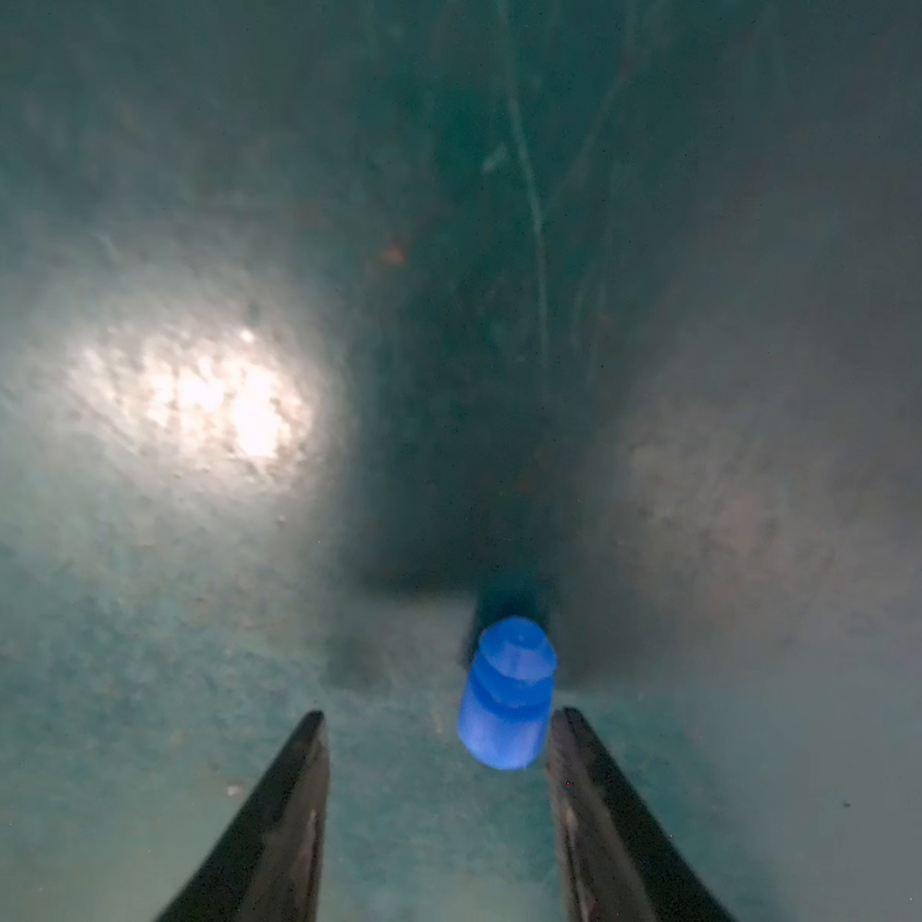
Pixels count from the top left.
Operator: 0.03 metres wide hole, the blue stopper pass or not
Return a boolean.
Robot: true
